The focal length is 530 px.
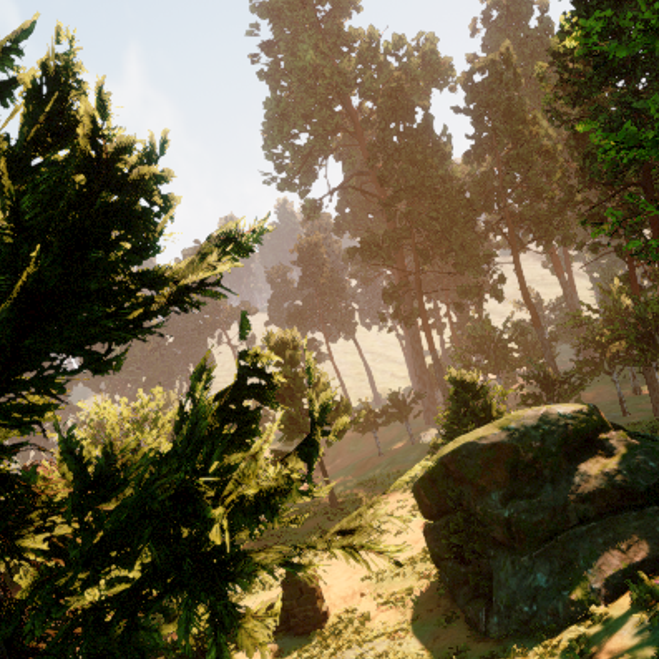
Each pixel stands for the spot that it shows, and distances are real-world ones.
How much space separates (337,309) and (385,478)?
33898mm

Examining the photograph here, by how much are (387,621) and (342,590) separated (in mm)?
4613

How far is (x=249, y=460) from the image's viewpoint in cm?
321

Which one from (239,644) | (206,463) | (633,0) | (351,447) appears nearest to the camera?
(239,644)

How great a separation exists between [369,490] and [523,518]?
70.4ft

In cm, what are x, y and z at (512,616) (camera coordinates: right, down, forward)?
(437, 690, 1207)

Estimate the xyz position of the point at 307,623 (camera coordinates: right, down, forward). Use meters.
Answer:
(-0.70, 9.52, 16.18)

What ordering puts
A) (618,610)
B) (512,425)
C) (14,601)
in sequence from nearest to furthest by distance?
(14,601) → (618,610) → (512,425)

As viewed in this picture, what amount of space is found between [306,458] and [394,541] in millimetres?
21737

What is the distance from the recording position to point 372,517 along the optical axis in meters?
4.33

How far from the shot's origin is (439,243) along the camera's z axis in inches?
1805

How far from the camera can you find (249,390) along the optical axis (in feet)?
14.3

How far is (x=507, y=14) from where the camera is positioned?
61.6 metres

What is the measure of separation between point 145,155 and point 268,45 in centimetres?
5931

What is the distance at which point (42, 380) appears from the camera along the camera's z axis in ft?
15.4

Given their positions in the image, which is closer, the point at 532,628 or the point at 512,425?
the point at 532,628

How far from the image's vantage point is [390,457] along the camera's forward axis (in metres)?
43.9

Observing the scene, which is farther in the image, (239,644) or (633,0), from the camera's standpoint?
(633,0)

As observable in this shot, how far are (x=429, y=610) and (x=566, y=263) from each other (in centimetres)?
6472

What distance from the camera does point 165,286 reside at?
4.73 meters

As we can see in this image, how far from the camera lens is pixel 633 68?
2312 cm

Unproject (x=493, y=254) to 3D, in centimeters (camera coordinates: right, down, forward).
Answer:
(1323, -577, 4395)

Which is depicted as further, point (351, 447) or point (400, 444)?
point (351, 447)
